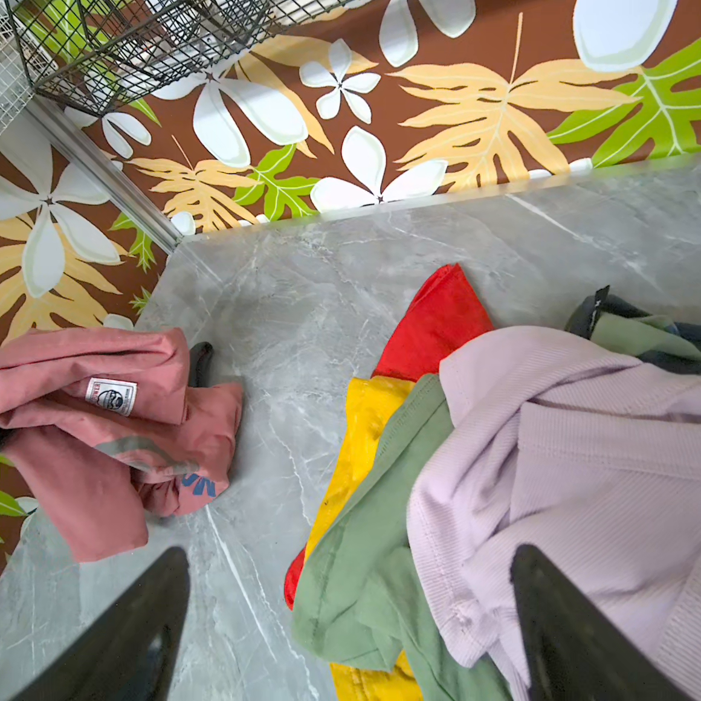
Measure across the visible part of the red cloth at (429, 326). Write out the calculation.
Real span: about 13.3 cm
Opposite edges: (376, 368), (474, 292)
Span in pixels = sqrt((474 - 376)^2 + (368 - 292)^2) = 124 px
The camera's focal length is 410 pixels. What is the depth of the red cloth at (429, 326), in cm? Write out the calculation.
Depth = focal length * real span / span in pixels = 410 * 13.3 / 124 = 44.0 cm
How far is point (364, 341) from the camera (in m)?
0.49
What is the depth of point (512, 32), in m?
0.40
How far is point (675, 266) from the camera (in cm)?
37.5
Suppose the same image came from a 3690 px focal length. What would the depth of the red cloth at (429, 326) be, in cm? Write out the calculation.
Depth = focal length * real span / span in pixels = 3690 * 13.3 / 124 = 395.8 cm
